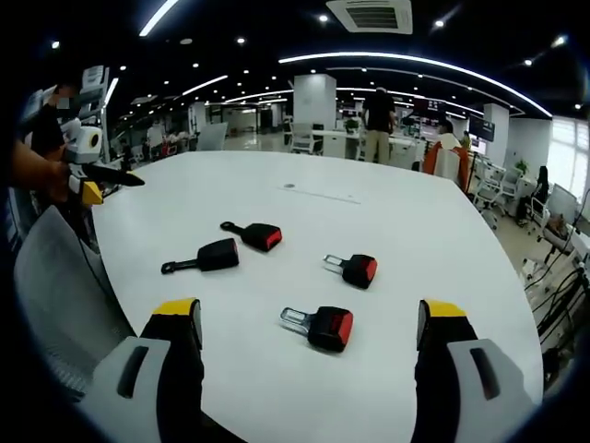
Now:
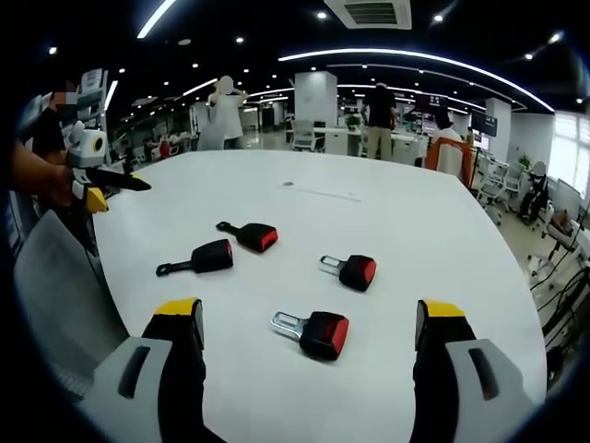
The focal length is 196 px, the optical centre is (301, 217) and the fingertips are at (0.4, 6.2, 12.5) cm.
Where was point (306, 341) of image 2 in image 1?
[313, 334]
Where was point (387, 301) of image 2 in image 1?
[389, 298]
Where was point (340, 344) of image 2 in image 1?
[346, 337]
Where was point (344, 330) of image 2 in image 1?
[349, 324]
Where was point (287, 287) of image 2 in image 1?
[292, 284]
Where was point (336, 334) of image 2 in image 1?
[342, 327]
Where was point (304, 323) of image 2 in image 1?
[311, 318]
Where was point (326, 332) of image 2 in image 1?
[333, 325]
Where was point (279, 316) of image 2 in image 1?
[287, 311]
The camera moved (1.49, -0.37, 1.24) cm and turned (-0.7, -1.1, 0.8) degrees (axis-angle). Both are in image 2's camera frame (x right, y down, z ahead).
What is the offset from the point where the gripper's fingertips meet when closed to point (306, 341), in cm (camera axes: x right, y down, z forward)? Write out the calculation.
In image 1: (313, 334)
Lens distortion: too large to triangulate
Depth: about 18.2 cm
Right of the camera: about 0.5 cm
Down from the camera: about 13.5 cm
Offset = (right, down, depth) - fingertips = (0.5, 13.5, 18.2) - (0.4, 6.2, 12.5) = (0.1, 7.3, 5.7) cm
Between the fingers? no
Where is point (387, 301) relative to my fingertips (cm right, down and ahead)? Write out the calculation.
In image 1: (389, 298)
Lens distortion: too large to triangulate
Depth: about 24.9 cm
Right of the camera: about 12.7 cm
Down from the camera: about 12.4 cm
Offset = (right, down, depth) - fingertips = (12.7, 12.4, 24.9) - (0.4, 6.2, 12.5) = (12.3, 6.2, 12.4) cm
Between the fingers? no
